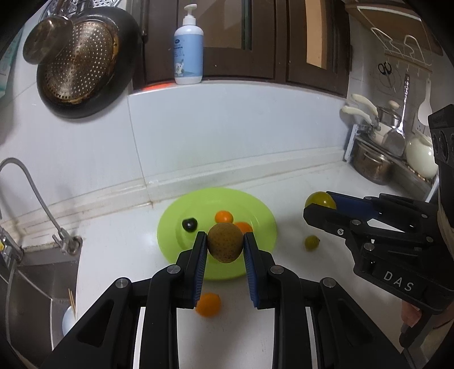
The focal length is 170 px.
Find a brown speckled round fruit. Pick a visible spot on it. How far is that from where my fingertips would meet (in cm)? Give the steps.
Where the fingertips would meet: at (224, 237), depth ~ 13.1 cm
Brown speckled round fruit: at (224, 236), depth ~ 11.2 cm
Forward = object depth - fingertip depth = 11.2 - 13.1 = -1.9 cm
Right of the fingertips ~ 0.0 cm
Down from the fingertips ~ -0.6 cm
Total distance = sqrt(forward**2 + right**2 + down**2) = sqrt((-1.9)**2 + 0.0**2 + (-0.6)**2) = 2.0 cm
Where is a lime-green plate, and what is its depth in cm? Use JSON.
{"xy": [202, 204], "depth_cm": 37.0}
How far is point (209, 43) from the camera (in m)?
0.304
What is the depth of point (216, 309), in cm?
19.1
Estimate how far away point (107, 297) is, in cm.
5.4
